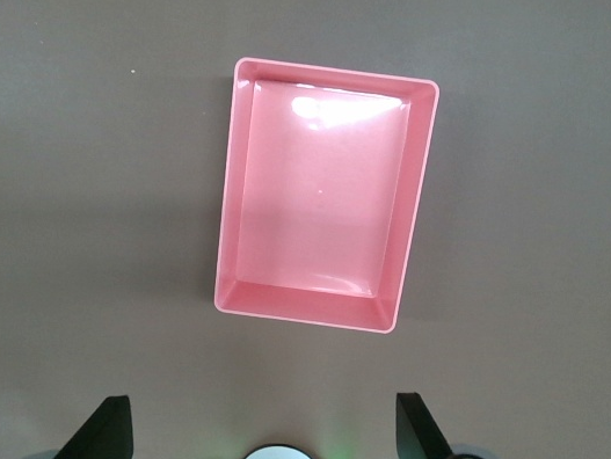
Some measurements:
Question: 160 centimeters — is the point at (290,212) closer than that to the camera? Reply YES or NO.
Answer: YES

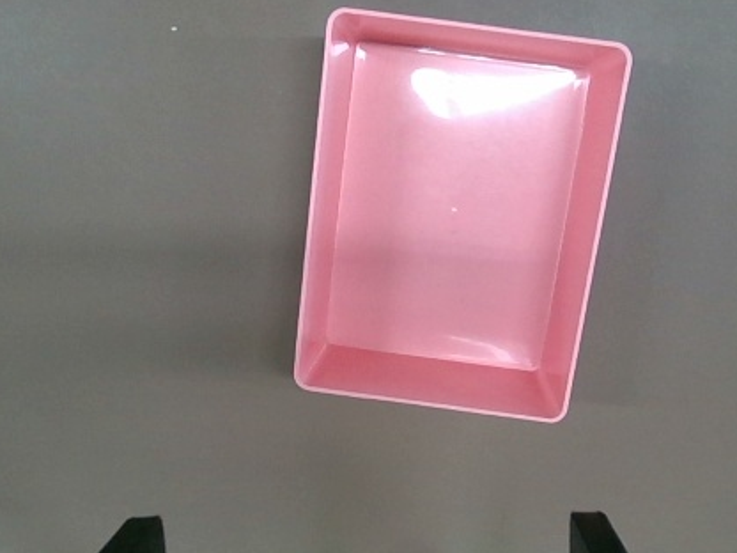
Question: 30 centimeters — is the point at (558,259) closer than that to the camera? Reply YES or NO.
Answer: NO

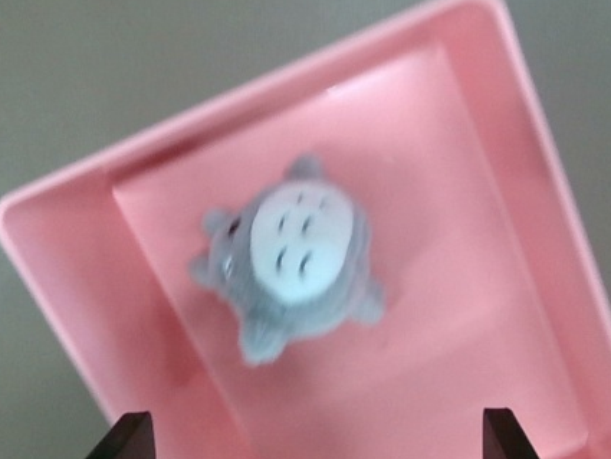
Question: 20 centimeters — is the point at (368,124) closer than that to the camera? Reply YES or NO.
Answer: NO

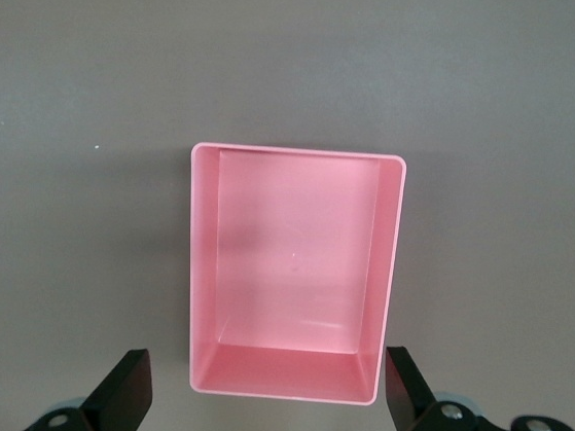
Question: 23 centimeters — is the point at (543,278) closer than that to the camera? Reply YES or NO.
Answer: NO

